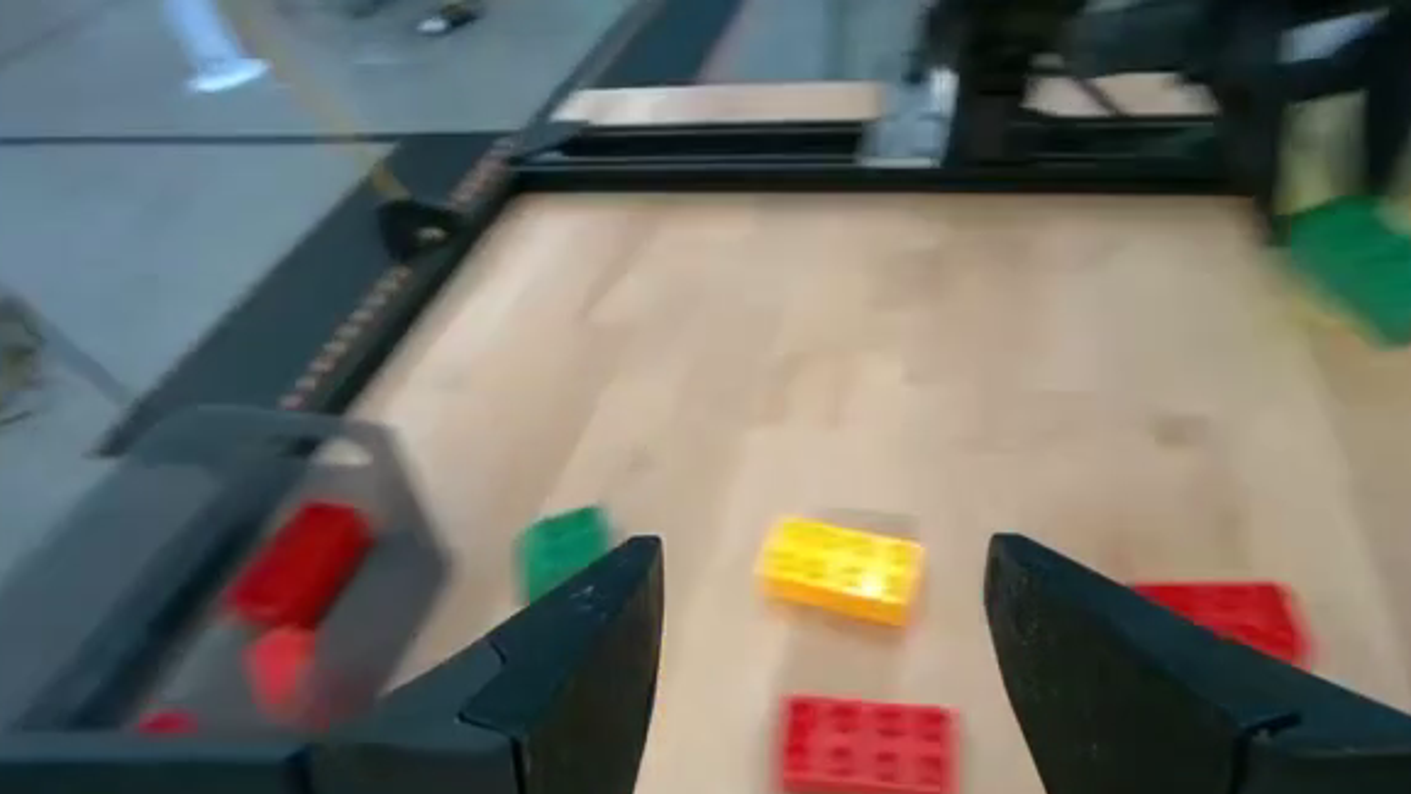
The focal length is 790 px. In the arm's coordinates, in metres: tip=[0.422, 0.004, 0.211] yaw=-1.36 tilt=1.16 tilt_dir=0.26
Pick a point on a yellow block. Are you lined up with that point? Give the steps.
Yellow block: at (838, 568)
Spot straight below the gripper: below the picture
Offset right in the picture: about 0.005 m
Offset up in the picture: about 0.143 m
Picture right, in the arm's axes = (cos(yaw), sin(yaw)) = (cos(-1.36), sin(-1.36)) = (0.209, -0.978)
Picture up, in the arm's axes = (-sin(yaw), cos(yaw)) = (0.978, 0.209)
Move = offset right * picture right + offset up * picture up = 0.005 * (0.209, -0.978) + 0.143 * (0.978, 0.209) = (0.141, 0.025) m
Goal = tip + move = (0.422, 0.004) + (0.141, 0.025) = (0.563, 0.029) m
Length of the move = sqrt(0.141^2 + 0.025^2) = 0.143 m
Lined up (within 0.02 m)? 0.143 >= 0.02, so no
